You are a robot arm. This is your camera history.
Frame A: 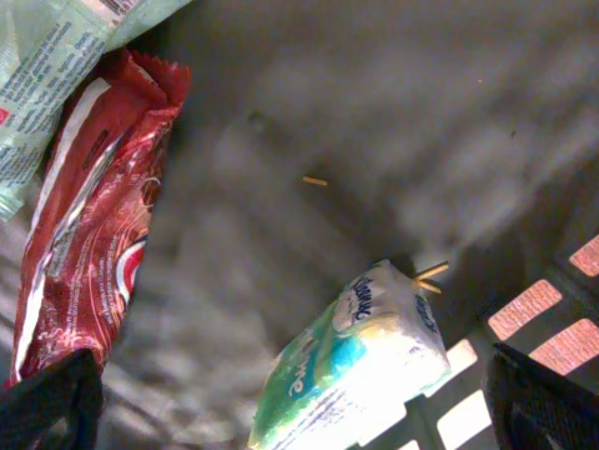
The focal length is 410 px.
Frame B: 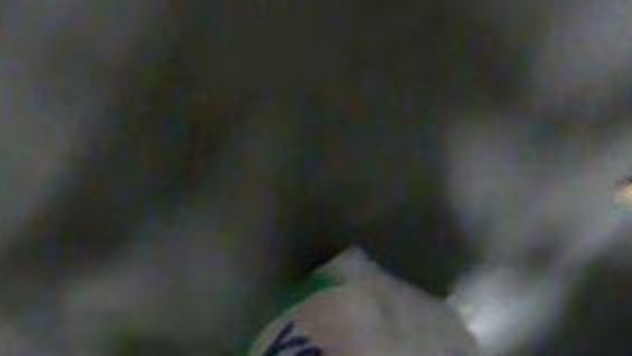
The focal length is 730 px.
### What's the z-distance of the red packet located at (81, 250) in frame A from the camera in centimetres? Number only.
15.0

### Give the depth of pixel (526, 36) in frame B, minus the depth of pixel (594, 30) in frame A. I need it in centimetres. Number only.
-4.4

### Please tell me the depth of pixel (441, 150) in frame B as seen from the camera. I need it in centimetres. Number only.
10.0

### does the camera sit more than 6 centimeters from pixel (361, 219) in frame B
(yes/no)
Yes

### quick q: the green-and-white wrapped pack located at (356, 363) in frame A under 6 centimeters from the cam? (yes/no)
No

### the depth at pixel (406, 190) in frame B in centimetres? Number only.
10.2

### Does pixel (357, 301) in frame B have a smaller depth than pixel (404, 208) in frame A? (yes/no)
Yes

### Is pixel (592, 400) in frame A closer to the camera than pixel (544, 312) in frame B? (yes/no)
Yes

